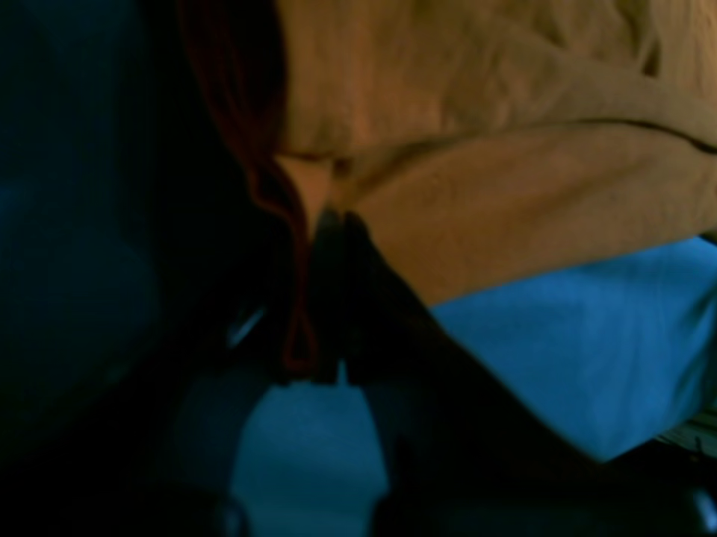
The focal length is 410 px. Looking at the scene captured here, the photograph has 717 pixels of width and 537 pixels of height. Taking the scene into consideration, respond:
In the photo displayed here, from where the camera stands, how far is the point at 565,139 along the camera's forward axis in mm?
193

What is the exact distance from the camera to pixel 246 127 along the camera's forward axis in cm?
9.8

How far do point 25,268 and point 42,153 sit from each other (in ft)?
0.08

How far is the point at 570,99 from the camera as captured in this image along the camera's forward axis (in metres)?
0.19

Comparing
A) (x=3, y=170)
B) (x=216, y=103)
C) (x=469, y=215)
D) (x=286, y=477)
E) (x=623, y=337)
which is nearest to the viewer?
(x=3, y=170)

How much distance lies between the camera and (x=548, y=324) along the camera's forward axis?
21.1 cm

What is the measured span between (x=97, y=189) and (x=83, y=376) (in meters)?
0.04

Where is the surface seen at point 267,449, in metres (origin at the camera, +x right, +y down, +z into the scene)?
(-0.028, 0.055, 0.120)

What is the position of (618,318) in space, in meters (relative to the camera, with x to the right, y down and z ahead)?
(0.153, 0.030, 0.256)

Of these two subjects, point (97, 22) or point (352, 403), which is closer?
point (97, 22)

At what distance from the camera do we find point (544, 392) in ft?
0.71

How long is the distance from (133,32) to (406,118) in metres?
0.08

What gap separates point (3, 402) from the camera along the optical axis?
0.08 m

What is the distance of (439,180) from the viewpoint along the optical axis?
0.487 ft

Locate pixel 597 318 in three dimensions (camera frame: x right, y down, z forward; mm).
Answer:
(133, 28, 240)

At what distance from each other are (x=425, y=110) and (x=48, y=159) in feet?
0.36

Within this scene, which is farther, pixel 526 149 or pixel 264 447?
pixel 526 149

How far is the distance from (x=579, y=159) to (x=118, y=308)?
202 millimetres

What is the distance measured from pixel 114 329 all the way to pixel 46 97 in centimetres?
5.2

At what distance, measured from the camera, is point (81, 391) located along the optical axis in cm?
8.7

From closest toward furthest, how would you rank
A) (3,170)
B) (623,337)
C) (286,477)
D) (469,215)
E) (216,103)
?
(3,170), (216,103), (286,477), (469,215), (623,337)

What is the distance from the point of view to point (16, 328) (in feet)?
0.26
